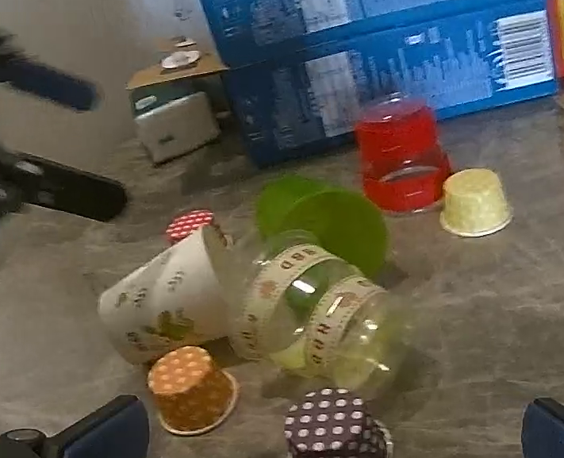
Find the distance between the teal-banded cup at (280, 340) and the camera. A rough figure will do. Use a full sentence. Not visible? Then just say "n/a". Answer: n/a
